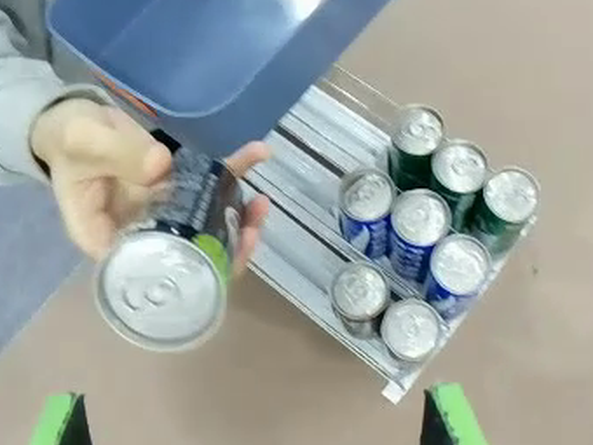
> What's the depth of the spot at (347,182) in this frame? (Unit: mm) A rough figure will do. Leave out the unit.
564
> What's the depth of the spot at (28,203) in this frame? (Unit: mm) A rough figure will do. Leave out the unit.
1763
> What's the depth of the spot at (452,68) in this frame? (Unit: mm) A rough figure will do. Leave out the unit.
743
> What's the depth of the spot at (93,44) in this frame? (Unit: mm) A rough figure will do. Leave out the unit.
513
